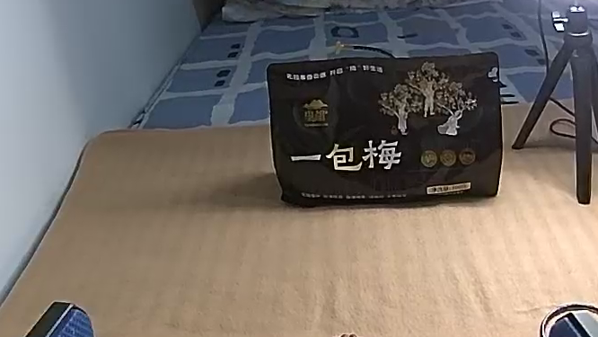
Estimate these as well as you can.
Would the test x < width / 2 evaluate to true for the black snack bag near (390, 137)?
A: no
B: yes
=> A
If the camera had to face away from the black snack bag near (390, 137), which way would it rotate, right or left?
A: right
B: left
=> B
